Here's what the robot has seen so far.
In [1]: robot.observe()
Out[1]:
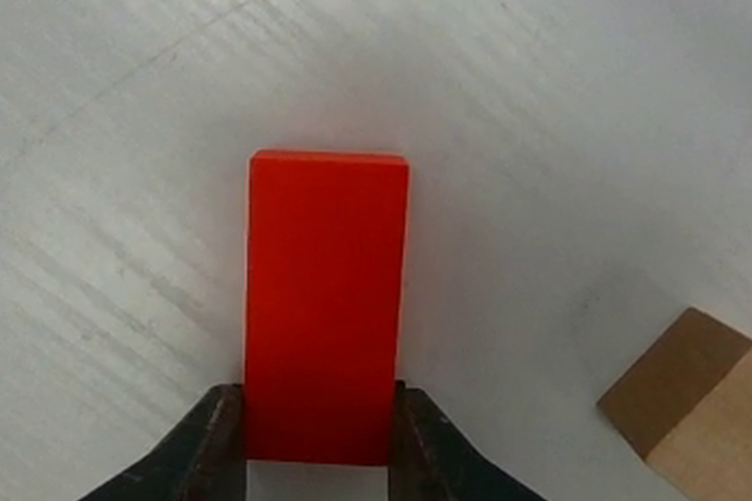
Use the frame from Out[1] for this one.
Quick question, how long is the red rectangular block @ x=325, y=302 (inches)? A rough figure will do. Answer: Roughly 2 inches.
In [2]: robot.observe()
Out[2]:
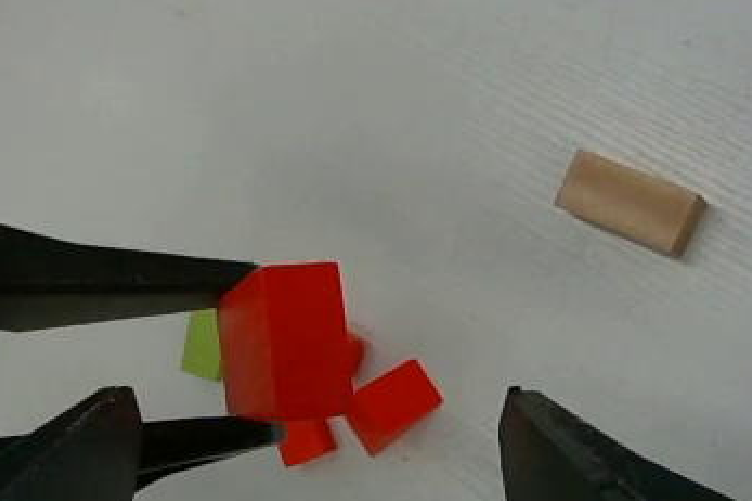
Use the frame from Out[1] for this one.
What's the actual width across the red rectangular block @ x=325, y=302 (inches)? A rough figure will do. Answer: Roughly 1 inch.
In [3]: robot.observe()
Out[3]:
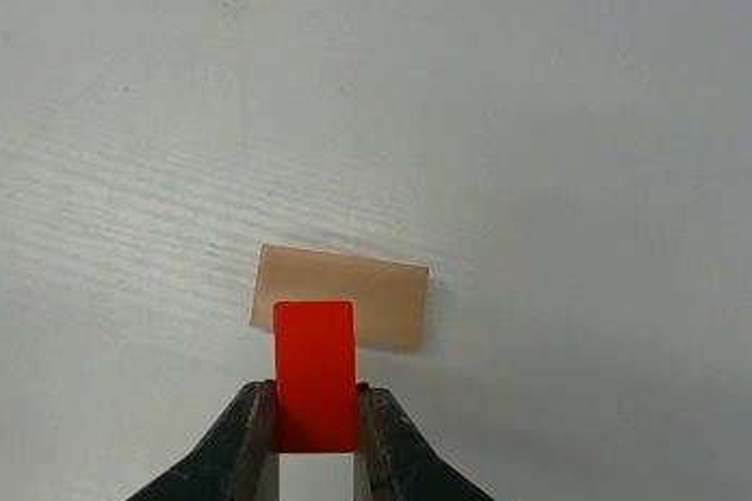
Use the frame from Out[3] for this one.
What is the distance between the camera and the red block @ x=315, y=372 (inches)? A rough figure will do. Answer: Roughly 5 inches.
